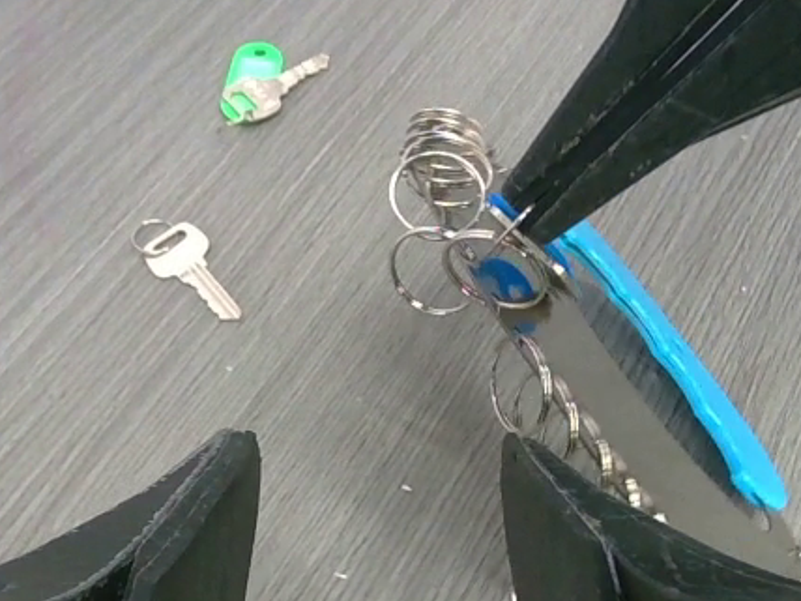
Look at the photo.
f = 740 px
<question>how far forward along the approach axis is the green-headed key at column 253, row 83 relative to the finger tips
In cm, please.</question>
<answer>Roughly 22.0 centimetres.</answer>
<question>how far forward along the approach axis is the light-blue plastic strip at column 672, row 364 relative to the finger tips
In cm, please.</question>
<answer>Roughly 6.9 centimetres.</answer>
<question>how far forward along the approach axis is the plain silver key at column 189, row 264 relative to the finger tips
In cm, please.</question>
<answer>Roughly 13.0 centimetres.</answer>
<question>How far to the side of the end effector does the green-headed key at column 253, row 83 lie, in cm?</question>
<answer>5.8 centimetres to the left or so.</answer>
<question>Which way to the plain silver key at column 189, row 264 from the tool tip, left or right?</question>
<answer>Left, I think.</answer>
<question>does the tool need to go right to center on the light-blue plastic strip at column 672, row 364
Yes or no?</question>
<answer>Yes</answer>
